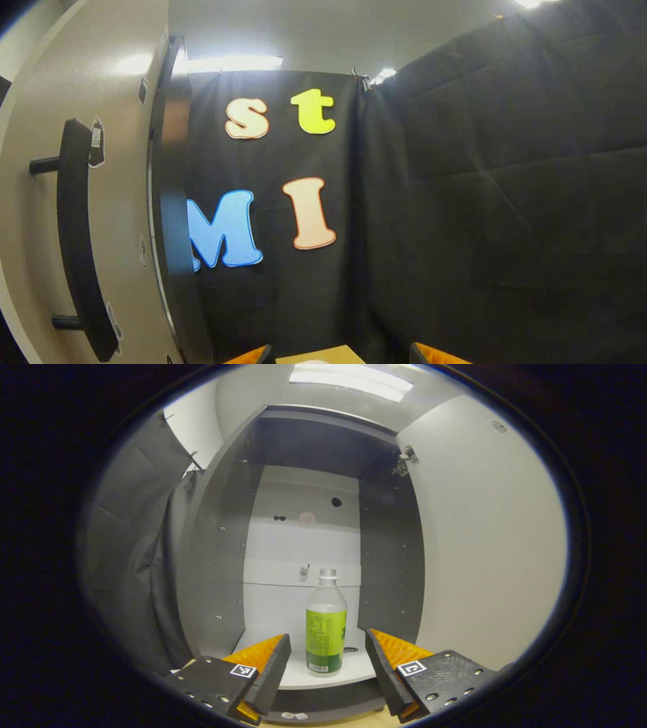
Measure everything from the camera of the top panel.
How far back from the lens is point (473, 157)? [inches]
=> about 28.0 inches
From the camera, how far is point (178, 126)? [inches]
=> about 21.4 inches
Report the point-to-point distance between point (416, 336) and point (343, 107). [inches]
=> about 41.9 inches
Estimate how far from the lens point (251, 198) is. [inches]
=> about 36.6 inches
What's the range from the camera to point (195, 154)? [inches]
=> about 36.2 inches
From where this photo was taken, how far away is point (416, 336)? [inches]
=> about 27.2 inches
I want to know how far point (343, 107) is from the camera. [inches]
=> about 47.0 inches
